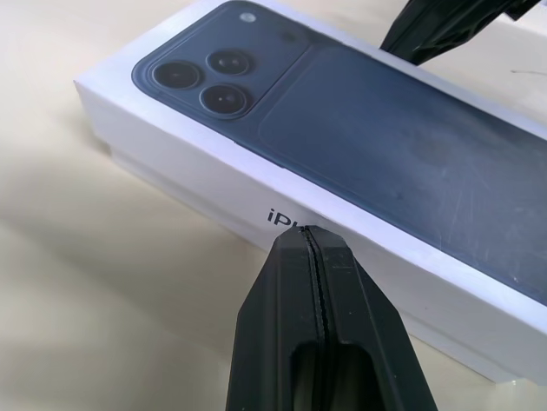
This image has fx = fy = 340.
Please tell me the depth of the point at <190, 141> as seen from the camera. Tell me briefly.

Approximately 0.10 m.

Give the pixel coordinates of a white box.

<213, 205>

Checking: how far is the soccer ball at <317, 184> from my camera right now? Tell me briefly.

I'd need a view that shows the soccer ball, and this one doesn't.

